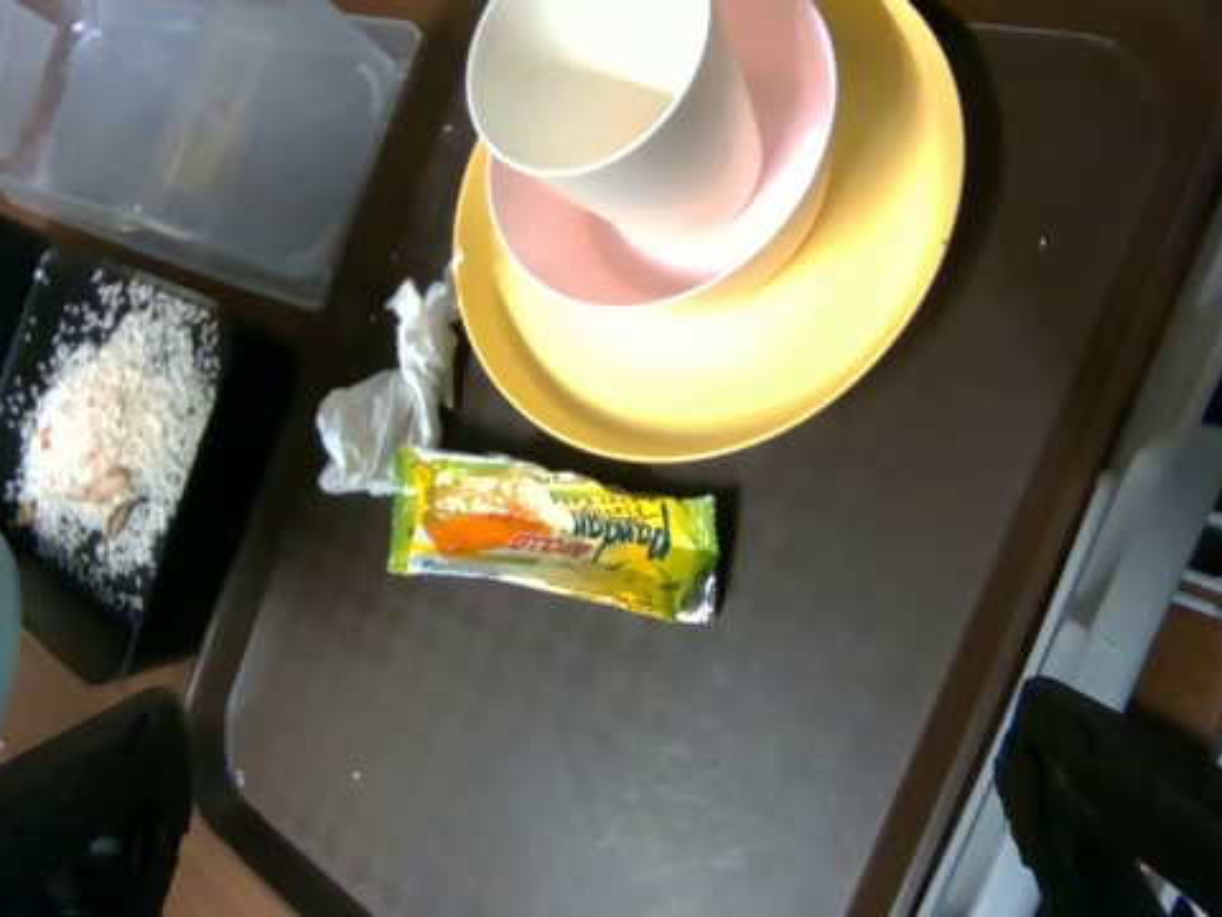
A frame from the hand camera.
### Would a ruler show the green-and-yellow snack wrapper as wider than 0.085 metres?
no

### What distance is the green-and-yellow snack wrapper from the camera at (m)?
0.303 metres

